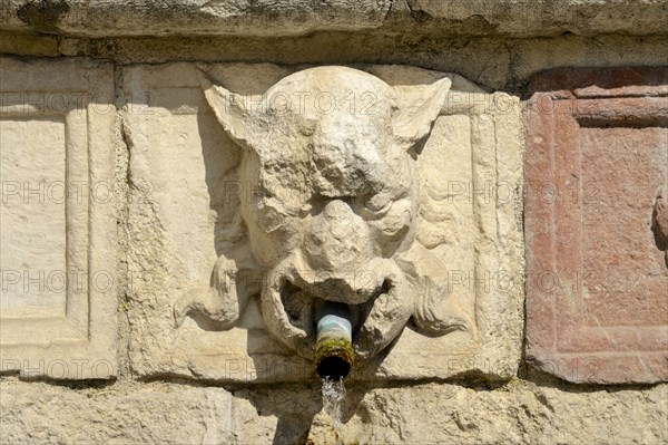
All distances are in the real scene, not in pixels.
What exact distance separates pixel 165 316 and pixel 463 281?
679 millimetres

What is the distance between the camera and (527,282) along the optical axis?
15.9 feet

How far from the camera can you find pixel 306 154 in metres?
4.51

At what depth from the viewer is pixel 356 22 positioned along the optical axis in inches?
180

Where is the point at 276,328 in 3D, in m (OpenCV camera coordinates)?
(-0.13, 0.23, 4.66)

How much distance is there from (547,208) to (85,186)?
1048 mm

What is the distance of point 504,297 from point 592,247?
24cm

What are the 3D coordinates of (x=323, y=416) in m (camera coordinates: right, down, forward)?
(-0.02, 0.44, 4.85)

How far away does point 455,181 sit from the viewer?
4.85 metres

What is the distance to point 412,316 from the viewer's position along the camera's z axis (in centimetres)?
480

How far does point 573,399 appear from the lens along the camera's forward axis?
483cm

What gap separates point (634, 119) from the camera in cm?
489

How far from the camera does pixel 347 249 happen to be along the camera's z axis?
4.44m

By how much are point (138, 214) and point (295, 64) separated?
0.50 m

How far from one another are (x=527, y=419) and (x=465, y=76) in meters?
0.80

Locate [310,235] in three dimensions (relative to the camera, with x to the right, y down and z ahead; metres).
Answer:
(-0.05, 0.03, 4.50)

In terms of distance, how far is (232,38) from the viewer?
4810mm

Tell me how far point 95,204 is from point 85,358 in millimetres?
345
